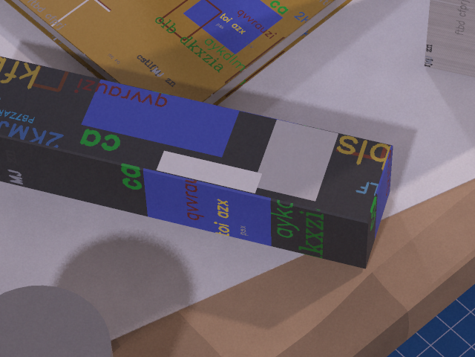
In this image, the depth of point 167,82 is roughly 36.2 inches.
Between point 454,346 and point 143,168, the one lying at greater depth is point 454,346.
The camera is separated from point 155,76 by 36.3 inches.
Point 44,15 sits 37.2 inches from the camera.
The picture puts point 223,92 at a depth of 36.4 inches.
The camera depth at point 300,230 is 33.9 inches.
